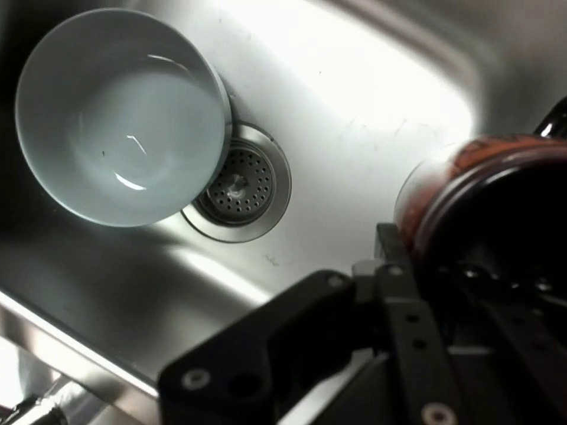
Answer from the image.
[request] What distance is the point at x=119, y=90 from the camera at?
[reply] Approx. 425mm.
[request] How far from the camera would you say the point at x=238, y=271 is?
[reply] Approx. 426mm.
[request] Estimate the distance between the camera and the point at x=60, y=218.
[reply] Approx. 431mm.
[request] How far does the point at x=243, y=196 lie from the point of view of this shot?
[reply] Approx. 417mm.
